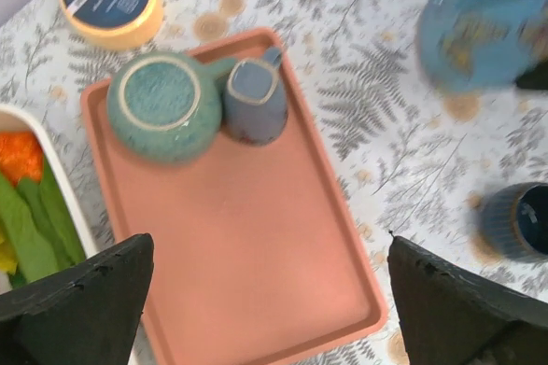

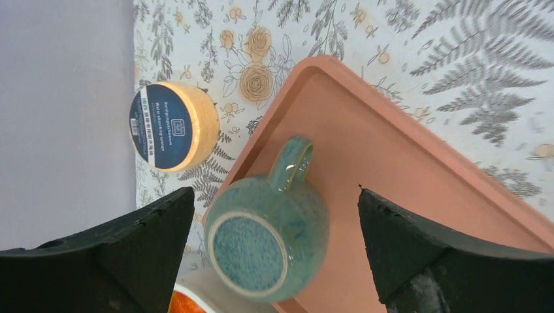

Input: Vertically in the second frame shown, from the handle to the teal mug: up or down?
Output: Down.
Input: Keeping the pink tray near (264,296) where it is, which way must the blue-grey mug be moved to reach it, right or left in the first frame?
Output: Left.
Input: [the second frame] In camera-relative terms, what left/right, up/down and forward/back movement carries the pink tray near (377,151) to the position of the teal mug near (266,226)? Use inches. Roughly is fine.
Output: 4 in to the left; 2 in down; 2 in back.
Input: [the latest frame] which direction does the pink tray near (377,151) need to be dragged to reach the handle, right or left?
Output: Left.
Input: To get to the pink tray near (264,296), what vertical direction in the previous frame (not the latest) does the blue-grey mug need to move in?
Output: Down.
